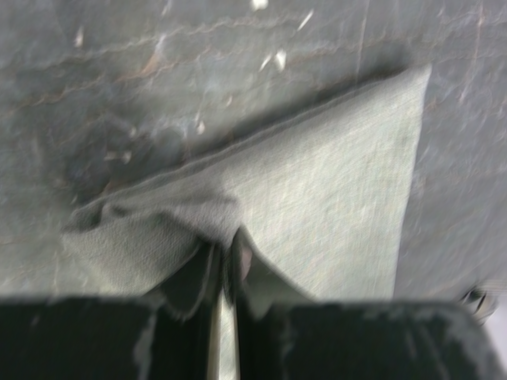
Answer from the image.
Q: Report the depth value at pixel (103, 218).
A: 126mm.
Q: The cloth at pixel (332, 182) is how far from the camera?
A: 186mm.
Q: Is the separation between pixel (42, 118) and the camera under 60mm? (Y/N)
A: N.
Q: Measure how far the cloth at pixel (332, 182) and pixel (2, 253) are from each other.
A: 153mm.
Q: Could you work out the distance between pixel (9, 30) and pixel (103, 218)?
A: 67mm.
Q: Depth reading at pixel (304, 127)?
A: 154mm.
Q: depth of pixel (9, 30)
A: 90mm.
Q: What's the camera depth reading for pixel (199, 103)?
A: 131mm.
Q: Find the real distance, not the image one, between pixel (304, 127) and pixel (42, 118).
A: 103mm.
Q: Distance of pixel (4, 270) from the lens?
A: 126mm.
